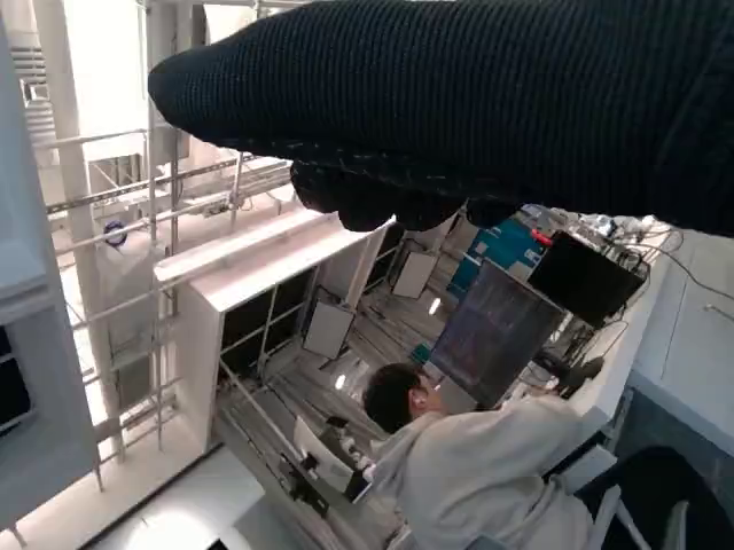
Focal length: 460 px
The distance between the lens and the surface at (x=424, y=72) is 6.4 cm.
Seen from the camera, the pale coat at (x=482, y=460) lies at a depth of 89.2 cm.
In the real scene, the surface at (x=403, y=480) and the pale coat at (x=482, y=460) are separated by 19.9 cm, point to point.
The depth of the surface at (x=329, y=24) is 7.0 cm.
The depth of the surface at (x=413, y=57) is 6.4 cm.
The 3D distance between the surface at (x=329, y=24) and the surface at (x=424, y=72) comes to 1.8 cm.
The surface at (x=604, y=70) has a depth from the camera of 5.5 cm.
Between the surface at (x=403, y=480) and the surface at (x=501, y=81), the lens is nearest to the surface at (x=501, y=81).
